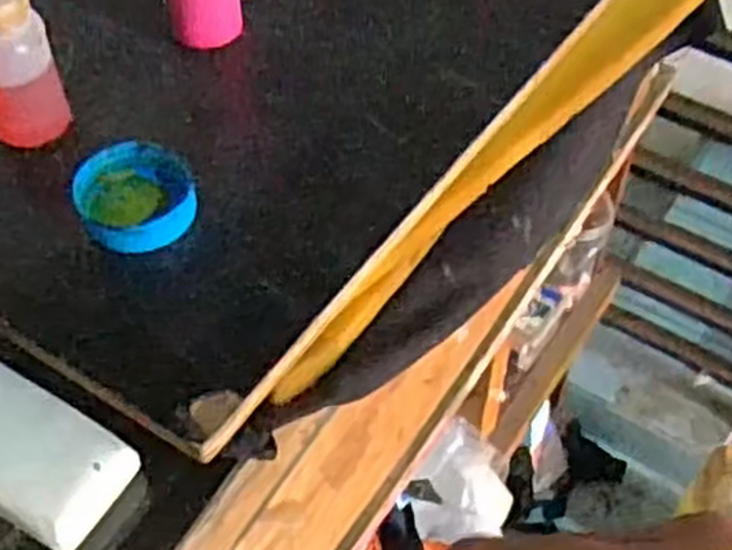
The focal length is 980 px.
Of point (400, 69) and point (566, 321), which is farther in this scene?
point (566, 321)

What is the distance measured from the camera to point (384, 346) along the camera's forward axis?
538mm

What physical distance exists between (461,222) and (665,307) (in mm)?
981

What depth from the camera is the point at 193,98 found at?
0.593 metres

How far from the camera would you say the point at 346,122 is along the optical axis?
58.1 centimetres

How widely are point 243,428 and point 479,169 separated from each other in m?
0.210

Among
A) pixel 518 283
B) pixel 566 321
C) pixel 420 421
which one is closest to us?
pixel 420 421

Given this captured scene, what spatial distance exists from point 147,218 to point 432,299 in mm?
164

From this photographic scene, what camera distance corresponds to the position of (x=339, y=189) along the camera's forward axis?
54.3cm

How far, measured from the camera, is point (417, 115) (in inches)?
23.28

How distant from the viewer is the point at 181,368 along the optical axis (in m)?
0.470

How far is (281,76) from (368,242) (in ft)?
0.473

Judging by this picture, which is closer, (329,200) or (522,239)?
(329,200)

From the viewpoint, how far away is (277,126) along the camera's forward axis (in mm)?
577

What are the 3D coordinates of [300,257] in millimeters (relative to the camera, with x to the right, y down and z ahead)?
(-34, -9, 510)

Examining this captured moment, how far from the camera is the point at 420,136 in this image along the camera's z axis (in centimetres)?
58.0

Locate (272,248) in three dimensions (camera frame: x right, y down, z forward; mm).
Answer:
(-49, -13, 516)

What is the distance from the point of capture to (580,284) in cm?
122.6

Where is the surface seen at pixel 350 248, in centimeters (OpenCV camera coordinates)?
(-0.8, -1.3, 51.5)

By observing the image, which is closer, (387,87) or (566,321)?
(387,87)

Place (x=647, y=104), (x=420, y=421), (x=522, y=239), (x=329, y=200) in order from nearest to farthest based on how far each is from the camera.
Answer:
(x=329, y=200)
(x=522, y=239)
(x=420, y=421)
(x=647, y=104)

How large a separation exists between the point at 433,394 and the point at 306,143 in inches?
9.73

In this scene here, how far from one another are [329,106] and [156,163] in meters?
0.111
